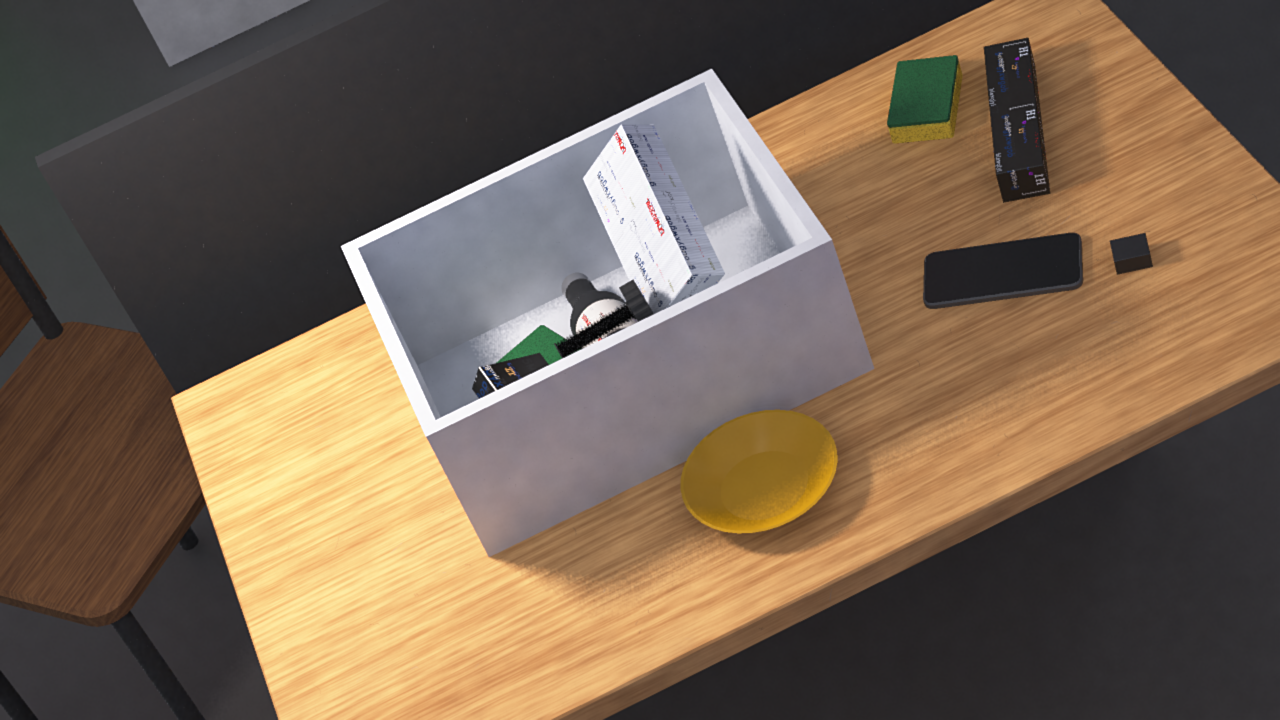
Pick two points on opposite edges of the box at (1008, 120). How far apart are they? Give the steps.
True size ≈ 4.8 cm
Opposite edges: (991, 122), (1040, 117)
Size in the image = √((1040 - 991)² + (122 - 117)²) = 49 px
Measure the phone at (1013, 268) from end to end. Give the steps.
True size ≈ 15.0 cm
Opposite edges: (924, 281), (1082, 259)
Size in the image = √((1082 - 924)² + (281 - 259)²) = 160 px
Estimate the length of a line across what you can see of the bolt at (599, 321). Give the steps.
True size ≈ 9.4 cm
Opposite edges: (556, 347), (643, 296)
Size in the image = √((643 - 556)² + (347 - 296)²) = 101 px
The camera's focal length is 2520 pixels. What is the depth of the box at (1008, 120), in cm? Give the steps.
Distance from the camera = focal length × true size / size in the image = 2520 × 4.8 / 49 = 246.9 cm
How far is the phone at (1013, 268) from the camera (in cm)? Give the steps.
Distance from the camera = focal length × true size / size in the image = 2520 × 15.0 / 160 = 236.2 cm
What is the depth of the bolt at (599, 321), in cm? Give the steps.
Distance from the camera = focal length × true size / size in the image = 2520 × 9.4 / 101 = 234.5 cm
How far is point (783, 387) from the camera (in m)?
2.331
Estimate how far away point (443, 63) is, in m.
2.641
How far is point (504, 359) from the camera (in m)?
2.461
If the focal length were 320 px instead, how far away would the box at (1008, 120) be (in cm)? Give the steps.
Distance from the camera = focal length × true size / size in the image = 320 × 4.8 / 49 = 31.3 cm
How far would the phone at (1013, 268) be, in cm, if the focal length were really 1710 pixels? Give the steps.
Distance from the camera = focal length × true size / size in the image = 1710 × 15.0 / 160 = 160.3 cm
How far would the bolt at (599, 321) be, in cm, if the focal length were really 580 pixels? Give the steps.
Distance from the camera = focal length × true size / size in the image = 580 × 9.4 / 101 = 54.0 cm
